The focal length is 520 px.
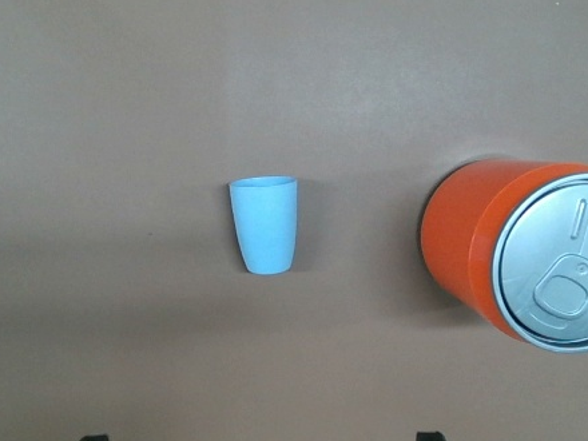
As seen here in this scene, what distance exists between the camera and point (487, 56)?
0.624 meters

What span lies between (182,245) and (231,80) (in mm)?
208

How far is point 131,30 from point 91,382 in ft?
1.454

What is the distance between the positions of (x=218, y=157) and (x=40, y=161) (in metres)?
0.213

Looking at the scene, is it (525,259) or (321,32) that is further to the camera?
(321,32)

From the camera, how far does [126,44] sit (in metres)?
0.610

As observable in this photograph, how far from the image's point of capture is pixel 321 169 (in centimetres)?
63.8

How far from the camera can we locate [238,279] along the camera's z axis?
65.5cm

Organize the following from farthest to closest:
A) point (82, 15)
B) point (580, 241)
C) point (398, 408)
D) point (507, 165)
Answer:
point (398, 408) → point (82, 15) → point (507, 165) → point (580, 241)

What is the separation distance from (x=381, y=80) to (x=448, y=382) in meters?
0.403

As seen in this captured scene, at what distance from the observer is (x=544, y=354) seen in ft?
2.232

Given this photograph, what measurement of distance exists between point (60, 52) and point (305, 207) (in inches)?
13.25

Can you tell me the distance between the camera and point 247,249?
60.5cm

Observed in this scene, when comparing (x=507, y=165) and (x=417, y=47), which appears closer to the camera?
(x=507, y=165)

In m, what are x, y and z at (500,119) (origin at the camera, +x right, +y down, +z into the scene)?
(0.252, -0.123, 0.635)

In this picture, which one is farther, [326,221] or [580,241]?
[326,221]

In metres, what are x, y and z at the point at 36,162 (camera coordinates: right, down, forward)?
(-0.309, -0.069, 0.626)

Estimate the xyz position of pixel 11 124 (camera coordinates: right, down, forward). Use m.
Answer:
(-0.334, -0.113, 0.619)

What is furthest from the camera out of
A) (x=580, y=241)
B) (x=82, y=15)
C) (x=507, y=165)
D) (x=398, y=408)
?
(x=398, y=408)

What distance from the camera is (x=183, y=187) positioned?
0.636m

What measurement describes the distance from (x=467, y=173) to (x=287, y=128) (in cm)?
21.5

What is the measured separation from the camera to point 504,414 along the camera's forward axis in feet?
2.268

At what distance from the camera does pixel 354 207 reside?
2.120 ft
